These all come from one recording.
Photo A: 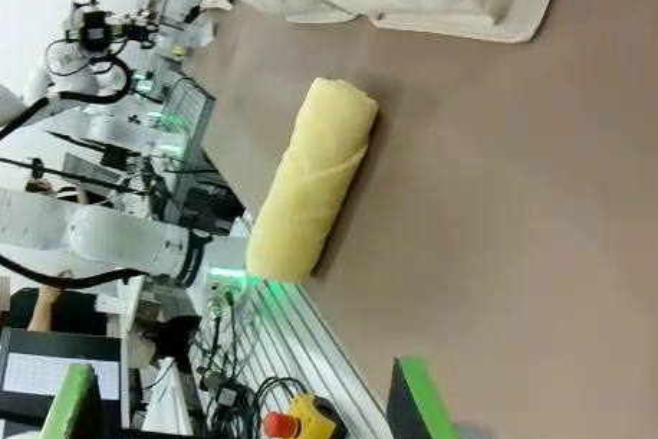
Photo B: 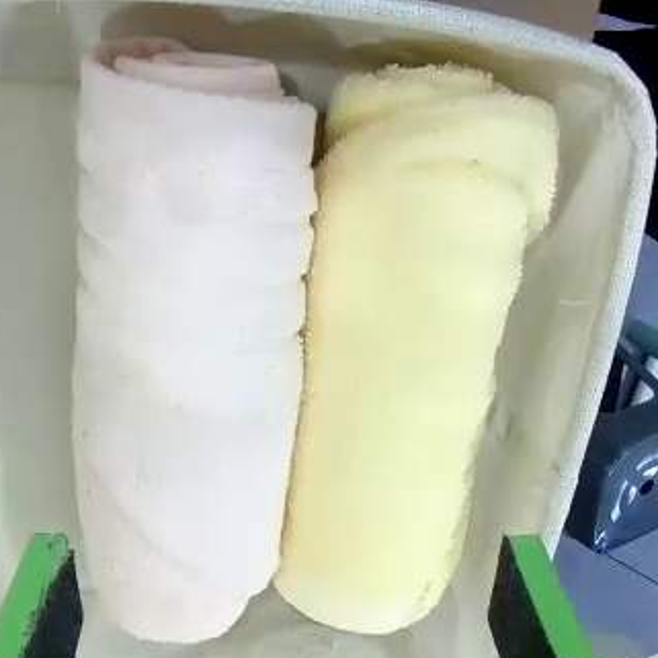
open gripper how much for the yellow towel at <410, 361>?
Best guess: 6.4 cm.
